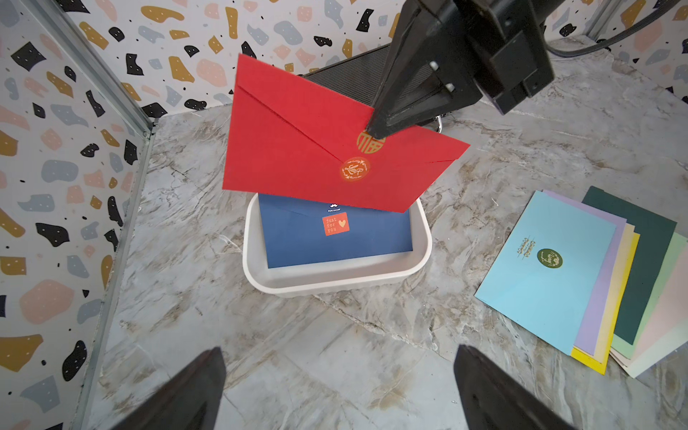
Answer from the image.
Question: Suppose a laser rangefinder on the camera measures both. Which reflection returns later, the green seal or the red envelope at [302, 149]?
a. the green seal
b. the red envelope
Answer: a

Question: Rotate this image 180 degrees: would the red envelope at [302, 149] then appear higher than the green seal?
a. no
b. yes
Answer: a

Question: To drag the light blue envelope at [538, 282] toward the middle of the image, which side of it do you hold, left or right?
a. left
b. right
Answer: a

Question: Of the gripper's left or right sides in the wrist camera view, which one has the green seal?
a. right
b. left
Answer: a

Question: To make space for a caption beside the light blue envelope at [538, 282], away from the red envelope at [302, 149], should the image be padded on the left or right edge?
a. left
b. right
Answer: b

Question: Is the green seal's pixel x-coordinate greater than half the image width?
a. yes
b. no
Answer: a

